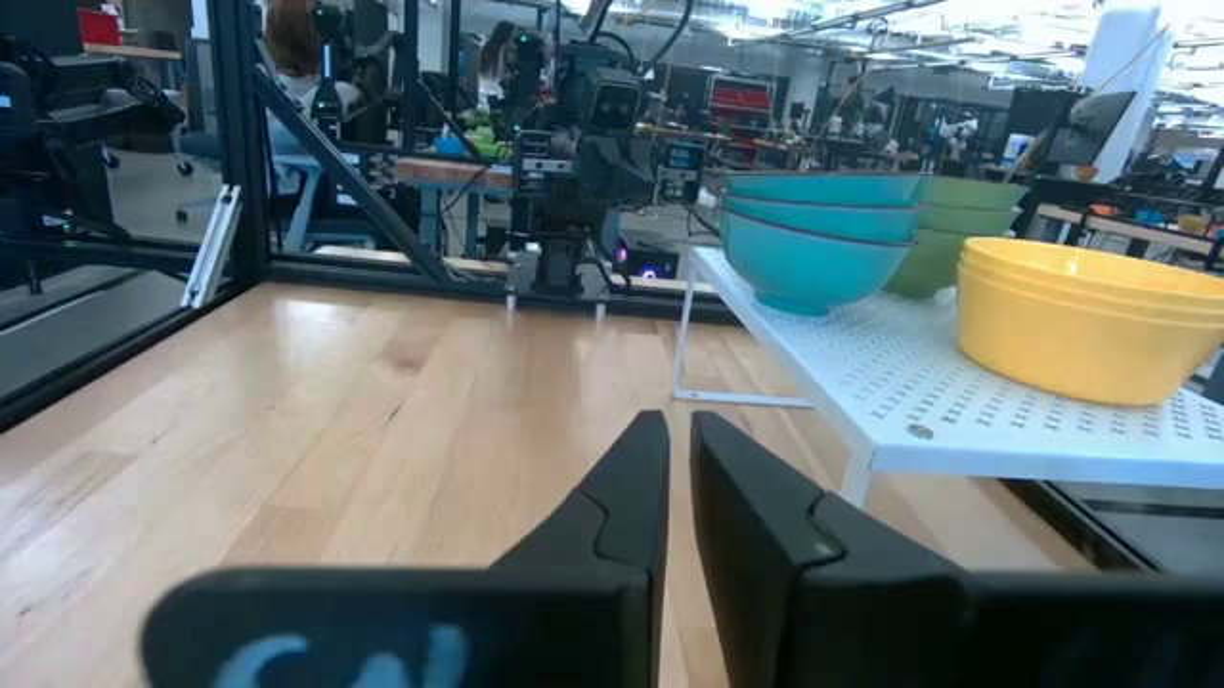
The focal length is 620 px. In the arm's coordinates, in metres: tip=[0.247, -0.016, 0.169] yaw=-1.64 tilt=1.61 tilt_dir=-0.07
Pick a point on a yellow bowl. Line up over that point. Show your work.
Yellow bowl: at (1094, 354)
Where the gripper would land: below the picture
Offset right in the picture ≈ 0.220 m
Offset up in the picture ≈ 0.173 m
Picture right, in the arm's axes = (cos(yaw), sin(yaw)) = (cos(-1.64), sin(-1.64)) = (-0.069, -0.998)
Picture up, in the arm's axes = (-sin(yaw), cos(yaw)) = (0.998, -0.069)
Move = offset right × picture right + offset up × picture up = 0.220 × (-0.069, -0.998) + 0.173 × (0.998, -0.069) = (0.157, -0.231) m
New position = tip + move = (0.247, -0.016) + (0.157, -0.231) = (0.404, -0.247) m
Distance to move = √(0.157² + (-0.231)²) = 0.279 m
Lined up before the move (within 0.02 m)? 0.279 ≥ 0.02, so no
